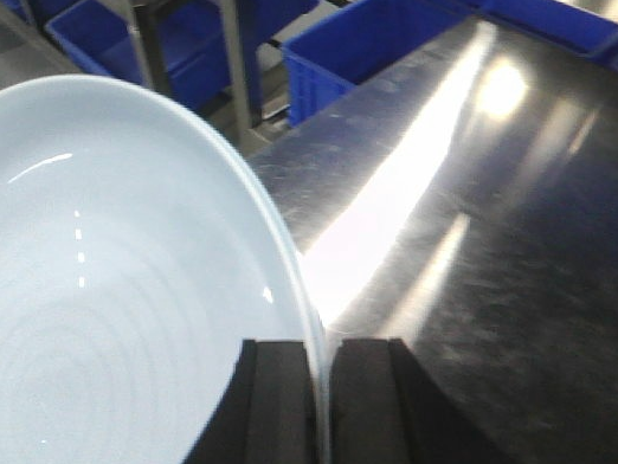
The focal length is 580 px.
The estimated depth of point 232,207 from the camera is 16.1 cm.
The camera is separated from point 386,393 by 9.5 cm.
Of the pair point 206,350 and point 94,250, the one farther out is point 94,250.
